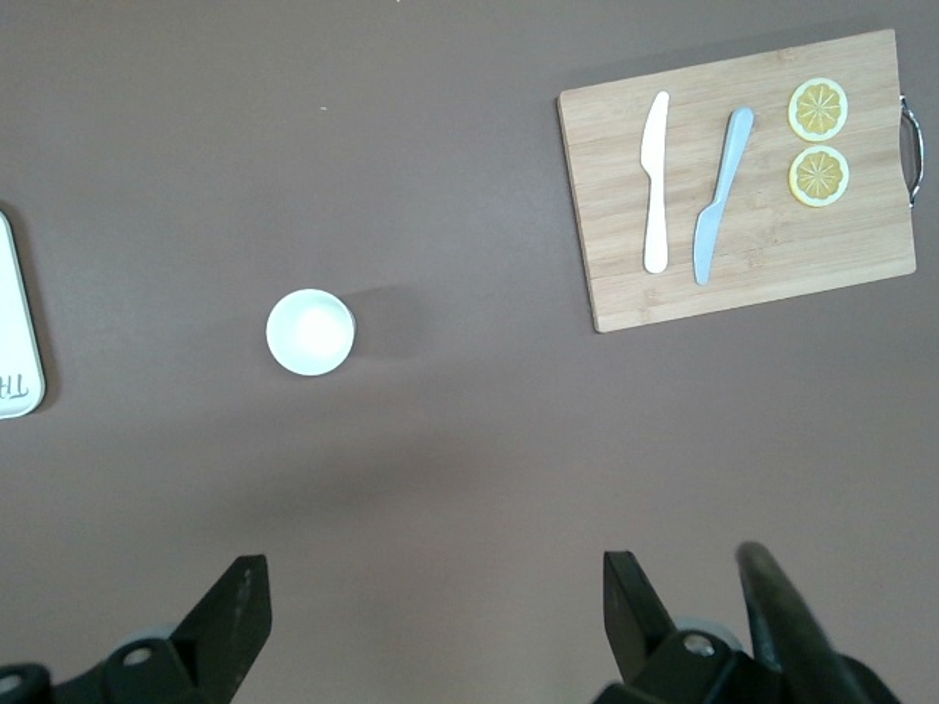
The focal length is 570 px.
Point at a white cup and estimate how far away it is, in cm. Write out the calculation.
Location: (311, 326)
Endpoints: (267, 332), (354, 332)
Apparent size = 354 − 267 = 87 px
Actual size ≈ 7.9 cm
Distance from the camera = focal length × actual size / apparent size = 570 × 7.9 / 87 = 51.8 cm
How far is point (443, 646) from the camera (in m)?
0.620
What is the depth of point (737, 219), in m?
0.561
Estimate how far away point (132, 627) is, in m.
0.609
